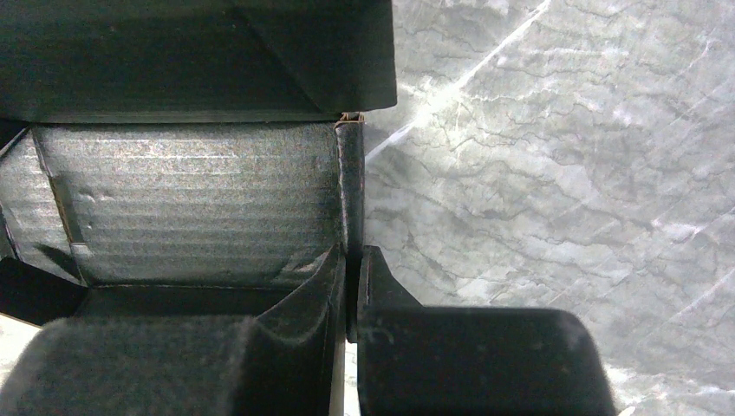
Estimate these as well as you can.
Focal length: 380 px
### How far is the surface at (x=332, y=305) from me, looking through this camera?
around 0.09 m

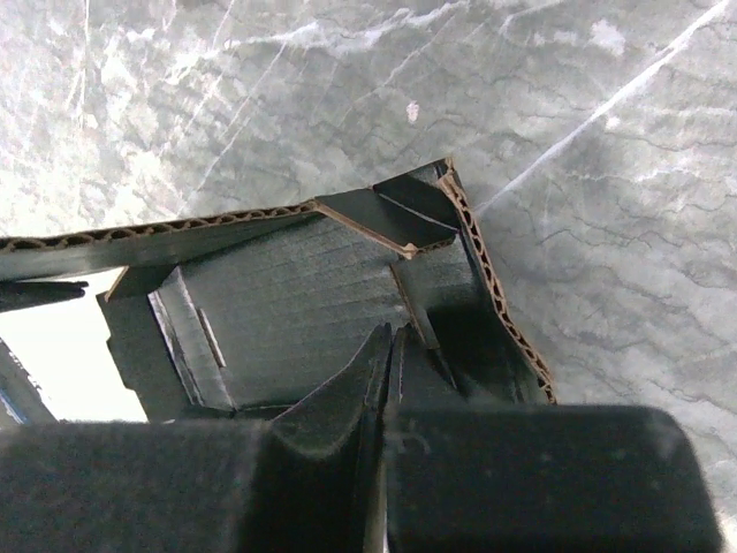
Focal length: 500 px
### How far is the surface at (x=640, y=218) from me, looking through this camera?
around 0.11 m

